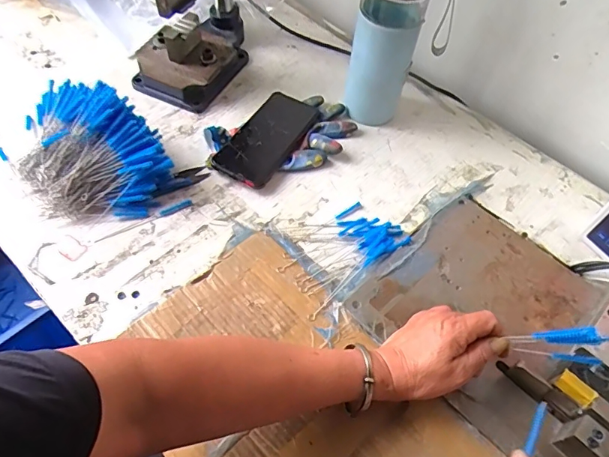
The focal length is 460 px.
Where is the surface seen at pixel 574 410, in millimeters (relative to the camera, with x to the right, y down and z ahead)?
(255, 173, 417)

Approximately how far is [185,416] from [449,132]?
521 mm

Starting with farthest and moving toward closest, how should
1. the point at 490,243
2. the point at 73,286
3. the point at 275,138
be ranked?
the point at 275,138 → the point at 490,243 → the point at 73,286

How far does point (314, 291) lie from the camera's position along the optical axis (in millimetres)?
491

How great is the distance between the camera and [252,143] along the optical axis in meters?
0.597

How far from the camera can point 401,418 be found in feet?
1.387

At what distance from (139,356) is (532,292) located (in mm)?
414

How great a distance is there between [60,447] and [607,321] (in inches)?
18.58

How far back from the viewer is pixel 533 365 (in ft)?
1.474

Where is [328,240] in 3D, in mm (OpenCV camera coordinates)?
(29, 15, 531)

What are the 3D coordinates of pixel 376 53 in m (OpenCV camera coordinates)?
(0.088, -0.212, 0.558)

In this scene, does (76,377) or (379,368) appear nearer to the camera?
(76,377)

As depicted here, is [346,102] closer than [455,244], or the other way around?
[455,244]

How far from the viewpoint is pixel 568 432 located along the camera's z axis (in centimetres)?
38.9

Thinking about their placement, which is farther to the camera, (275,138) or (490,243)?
(275,138)

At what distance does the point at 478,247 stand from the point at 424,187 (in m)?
0.110

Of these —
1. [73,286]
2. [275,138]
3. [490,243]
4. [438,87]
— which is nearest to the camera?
[73,286]

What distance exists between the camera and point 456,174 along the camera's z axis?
0.606 m

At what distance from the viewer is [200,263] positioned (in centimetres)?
50.8

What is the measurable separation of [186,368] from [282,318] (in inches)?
6.72

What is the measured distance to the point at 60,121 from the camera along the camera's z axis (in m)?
0.528

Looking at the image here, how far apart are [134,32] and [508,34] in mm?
548

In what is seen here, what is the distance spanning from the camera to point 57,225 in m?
0.524
